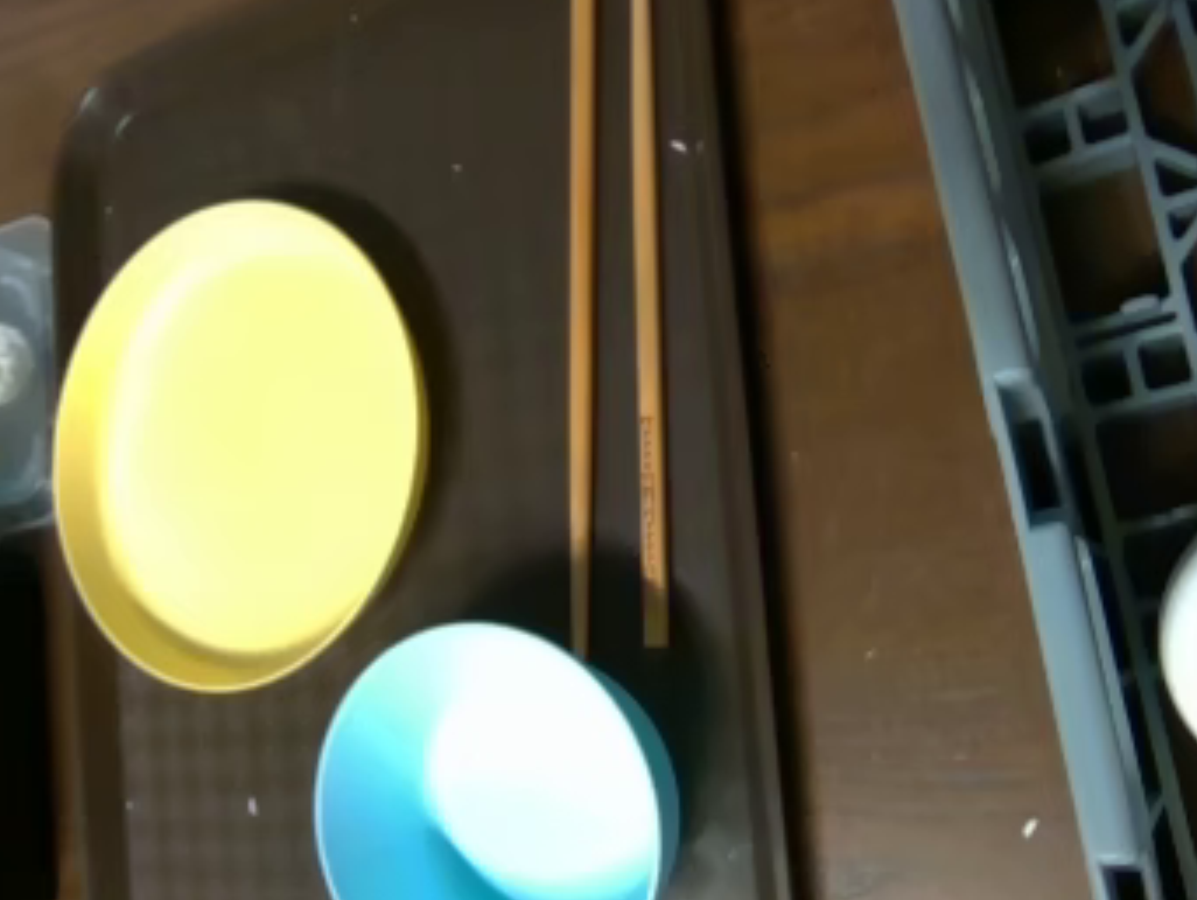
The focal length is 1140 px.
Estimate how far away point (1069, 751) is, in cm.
21.5
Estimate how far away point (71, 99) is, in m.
0.506
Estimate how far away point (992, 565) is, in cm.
31.3
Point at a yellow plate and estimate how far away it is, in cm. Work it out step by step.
Pixel: (243, 418)
Edge pixels: (239, 204), (239, 688)
Size in the image = 688 - 204 = 484 px
Physical size ≈ 18.3 cm
Depth = focal length * physical size / size in the image = 1140 * 18.3 / 484 = 43.1 cm
